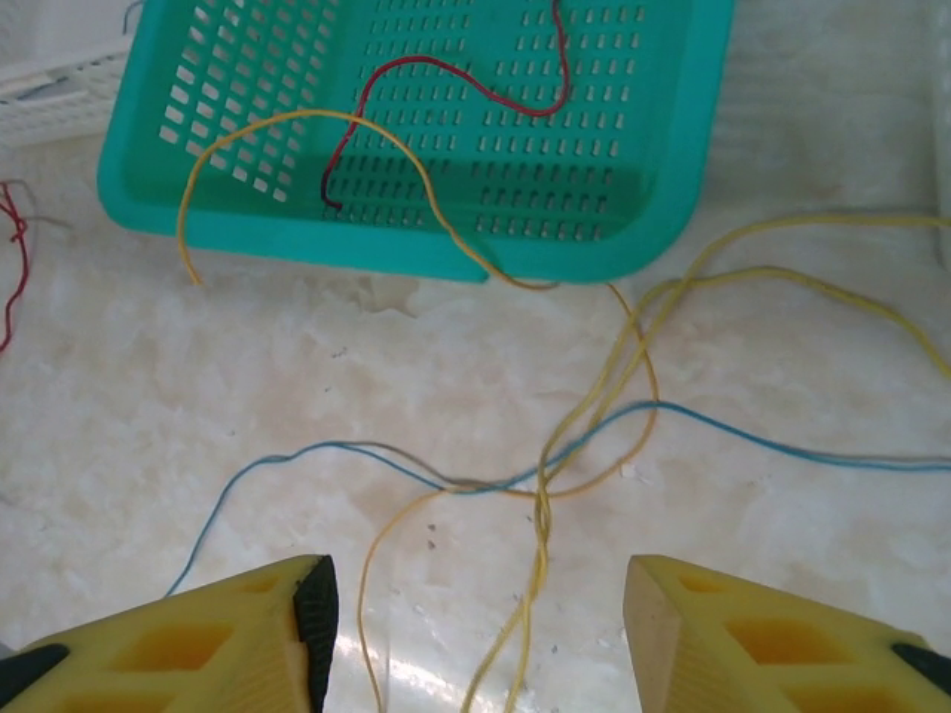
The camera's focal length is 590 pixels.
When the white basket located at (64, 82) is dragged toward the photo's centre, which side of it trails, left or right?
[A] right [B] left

B

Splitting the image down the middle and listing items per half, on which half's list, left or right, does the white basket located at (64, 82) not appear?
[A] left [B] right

B

